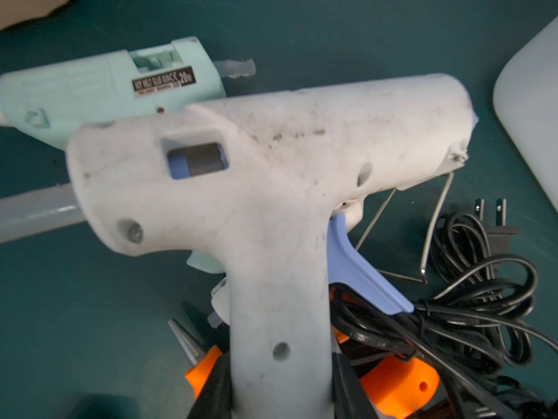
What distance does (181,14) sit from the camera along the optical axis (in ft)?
0.463

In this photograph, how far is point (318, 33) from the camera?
0.482 feet

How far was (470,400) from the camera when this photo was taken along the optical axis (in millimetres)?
96

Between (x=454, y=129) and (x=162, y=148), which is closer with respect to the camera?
(x=162, y=148)

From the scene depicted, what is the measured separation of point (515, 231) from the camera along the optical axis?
5.27 inches

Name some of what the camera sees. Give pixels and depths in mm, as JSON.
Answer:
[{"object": "mint glue gun", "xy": [105, 86], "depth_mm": 113}, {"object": "hot melt glue gun", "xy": [268, 174], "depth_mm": 73}]

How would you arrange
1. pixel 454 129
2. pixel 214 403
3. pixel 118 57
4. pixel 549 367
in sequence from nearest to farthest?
pixel 214 403 → pixel 454 129 → pixel 118 57 → pixel 549 367

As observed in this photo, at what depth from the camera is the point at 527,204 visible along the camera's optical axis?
14.9 centimetres

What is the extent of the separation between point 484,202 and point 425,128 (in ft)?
0.331

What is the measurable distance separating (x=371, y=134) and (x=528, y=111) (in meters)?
0.113

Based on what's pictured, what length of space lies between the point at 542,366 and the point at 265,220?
0.219 meters

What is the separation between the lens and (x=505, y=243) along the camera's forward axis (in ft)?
0.444

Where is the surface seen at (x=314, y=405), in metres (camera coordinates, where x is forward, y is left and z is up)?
(0.067, -0.011, -0.056)

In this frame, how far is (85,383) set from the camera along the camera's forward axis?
0.124m

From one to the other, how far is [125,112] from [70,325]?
10.7cm

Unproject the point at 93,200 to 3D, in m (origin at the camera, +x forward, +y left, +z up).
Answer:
(0.065, 0.049, 0.002)

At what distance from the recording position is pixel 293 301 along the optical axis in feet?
0.229

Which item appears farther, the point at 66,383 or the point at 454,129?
the point at 66,383
